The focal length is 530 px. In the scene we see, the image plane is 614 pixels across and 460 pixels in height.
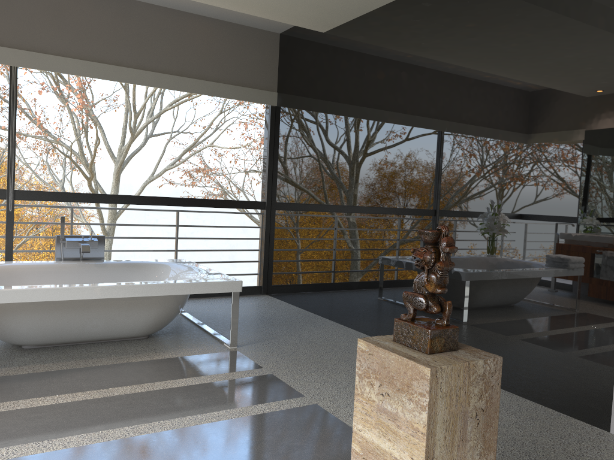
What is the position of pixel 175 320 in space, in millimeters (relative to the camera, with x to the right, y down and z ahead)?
(-1164, 850, 4702)

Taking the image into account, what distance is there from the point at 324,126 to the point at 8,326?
318cm

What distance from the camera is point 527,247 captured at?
3.21 m

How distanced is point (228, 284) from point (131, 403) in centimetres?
124

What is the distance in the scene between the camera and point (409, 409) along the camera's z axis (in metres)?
1.48

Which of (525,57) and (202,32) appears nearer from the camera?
(525,57)

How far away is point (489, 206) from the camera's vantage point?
3460 mm

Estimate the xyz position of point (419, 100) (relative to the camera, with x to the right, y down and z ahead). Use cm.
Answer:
(86, -95, 405)

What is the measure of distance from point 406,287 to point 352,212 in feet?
3.10

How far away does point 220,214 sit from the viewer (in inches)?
306

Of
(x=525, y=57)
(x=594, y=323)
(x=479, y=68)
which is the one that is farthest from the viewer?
(x=479, y=68)

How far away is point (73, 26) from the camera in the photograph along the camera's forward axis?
4955mm

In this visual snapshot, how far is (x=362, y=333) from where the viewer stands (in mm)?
4579

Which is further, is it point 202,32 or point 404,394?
point 202,32

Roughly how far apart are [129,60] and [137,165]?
6.68ft

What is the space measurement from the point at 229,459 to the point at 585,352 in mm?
1965

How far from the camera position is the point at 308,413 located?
9.22 ft

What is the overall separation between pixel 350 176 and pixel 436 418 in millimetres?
3498

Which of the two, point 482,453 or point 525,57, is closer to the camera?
point 482,453

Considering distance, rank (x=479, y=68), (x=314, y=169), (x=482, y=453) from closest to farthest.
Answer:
(x=482, y=453), (x=479, y=68), (x=314, y=169)

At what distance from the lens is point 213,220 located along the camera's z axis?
7605 millimetres

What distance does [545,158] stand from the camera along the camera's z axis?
3.12 metres

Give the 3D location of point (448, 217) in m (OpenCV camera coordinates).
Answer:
(1.00, -0.05, 3.77)
